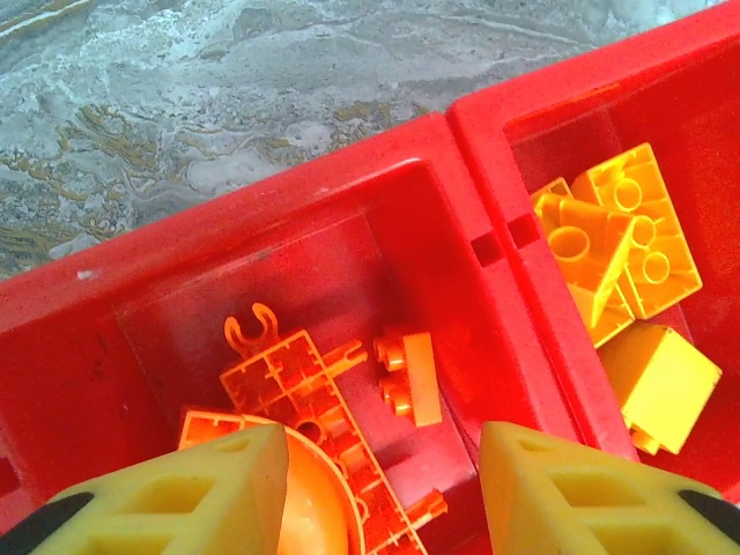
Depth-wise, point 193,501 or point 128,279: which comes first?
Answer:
point 193,501
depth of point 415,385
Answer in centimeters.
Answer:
approx. 15.2 cm
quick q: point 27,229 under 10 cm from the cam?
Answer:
no
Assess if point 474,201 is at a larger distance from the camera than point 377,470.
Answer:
no
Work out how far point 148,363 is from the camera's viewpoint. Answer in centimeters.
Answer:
approx. 16.2 cm
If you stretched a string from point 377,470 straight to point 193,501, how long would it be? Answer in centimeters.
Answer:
approx. 10.1 cm
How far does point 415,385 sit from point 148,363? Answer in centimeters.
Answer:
approx. 9.6 cm
